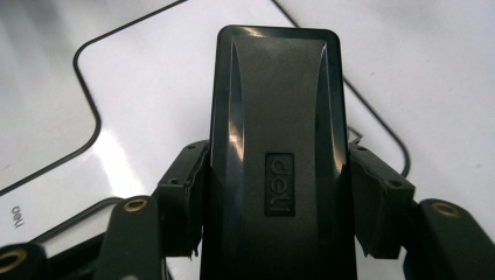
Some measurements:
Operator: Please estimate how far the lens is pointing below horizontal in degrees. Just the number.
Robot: 69
